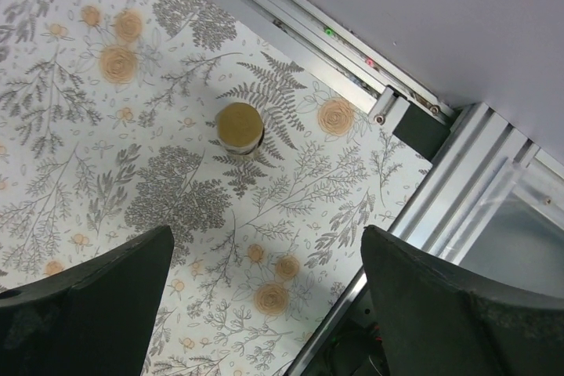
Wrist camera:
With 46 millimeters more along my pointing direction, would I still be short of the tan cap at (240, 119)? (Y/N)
Y
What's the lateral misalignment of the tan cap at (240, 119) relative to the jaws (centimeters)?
left: 1.7 centimeters
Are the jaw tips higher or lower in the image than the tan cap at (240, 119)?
lower
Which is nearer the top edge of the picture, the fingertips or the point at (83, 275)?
the fingertips
